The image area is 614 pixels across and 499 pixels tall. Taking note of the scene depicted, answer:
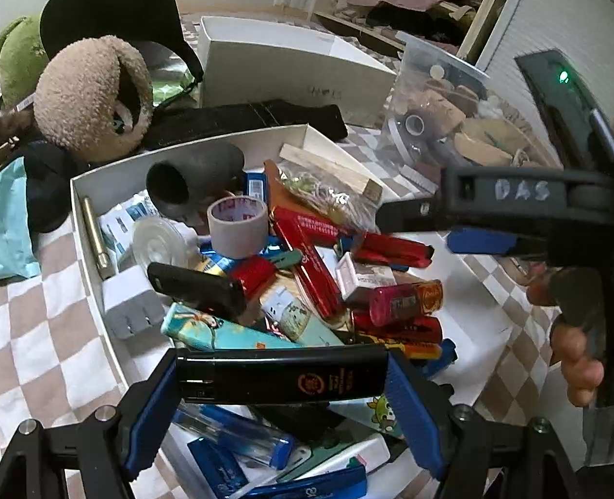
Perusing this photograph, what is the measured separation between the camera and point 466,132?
335 mm

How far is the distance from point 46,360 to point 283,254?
0.19 m

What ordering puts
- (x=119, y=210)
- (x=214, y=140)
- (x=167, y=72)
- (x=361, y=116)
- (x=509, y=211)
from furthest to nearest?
(x=361, y=116) → (x=167, y=72) → (x=214, y=140) → (x=119, y=210) → (x=509, y=211)

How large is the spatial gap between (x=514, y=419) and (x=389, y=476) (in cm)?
16.5

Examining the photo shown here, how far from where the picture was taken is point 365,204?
27.1 centimetres

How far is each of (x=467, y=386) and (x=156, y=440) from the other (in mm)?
214

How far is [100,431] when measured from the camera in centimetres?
5.4

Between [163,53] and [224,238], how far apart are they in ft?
1.21

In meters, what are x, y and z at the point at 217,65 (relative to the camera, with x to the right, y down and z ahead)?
(-0.114, -0.252, 0.334)

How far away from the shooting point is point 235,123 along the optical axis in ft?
1.13

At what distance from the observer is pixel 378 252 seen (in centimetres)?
22.4

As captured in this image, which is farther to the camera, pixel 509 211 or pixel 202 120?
pixel 202 120

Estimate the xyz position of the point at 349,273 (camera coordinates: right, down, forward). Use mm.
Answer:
(30, 17, 205)

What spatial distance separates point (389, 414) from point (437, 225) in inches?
4.37

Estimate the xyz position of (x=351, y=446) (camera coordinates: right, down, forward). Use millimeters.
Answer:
(29, 116, 147)

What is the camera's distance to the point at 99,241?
7.60 inches

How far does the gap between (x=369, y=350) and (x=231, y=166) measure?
214 millimetres

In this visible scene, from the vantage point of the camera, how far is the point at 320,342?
179mm

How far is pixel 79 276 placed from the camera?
0.19 metres

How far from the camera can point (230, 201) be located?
0.734 feet

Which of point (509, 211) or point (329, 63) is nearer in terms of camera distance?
point (509, 211)

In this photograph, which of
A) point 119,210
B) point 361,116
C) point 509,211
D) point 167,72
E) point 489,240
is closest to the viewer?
point 509,211

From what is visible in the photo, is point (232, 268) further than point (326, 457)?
Yes
